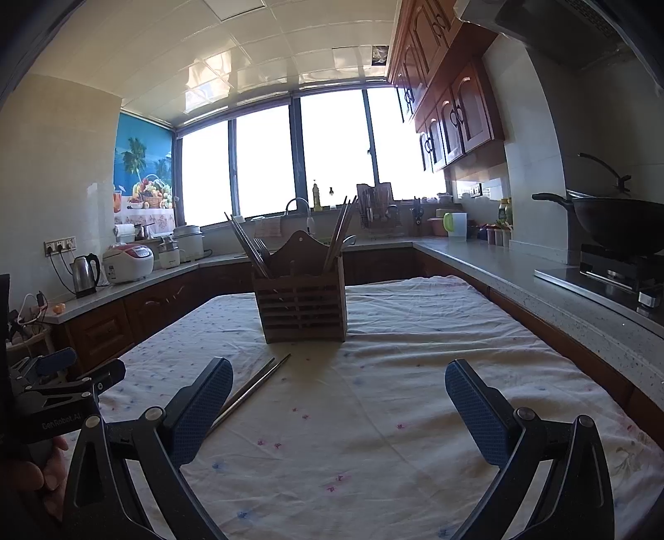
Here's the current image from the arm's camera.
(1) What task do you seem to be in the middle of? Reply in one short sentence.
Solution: Putting chopsticks into a utensil holder, or taking them out.
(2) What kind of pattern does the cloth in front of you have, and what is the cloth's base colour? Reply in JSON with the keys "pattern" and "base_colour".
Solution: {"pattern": "small scattered coloured marks", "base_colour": "white"}
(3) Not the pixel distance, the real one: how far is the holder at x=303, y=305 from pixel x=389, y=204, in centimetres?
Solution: 153.2
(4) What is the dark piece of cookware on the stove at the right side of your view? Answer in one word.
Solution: Wok
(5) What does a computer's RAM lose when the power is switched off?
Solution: The data stored in it
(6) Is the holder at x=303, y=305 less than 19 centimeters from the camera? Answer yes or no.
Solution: no
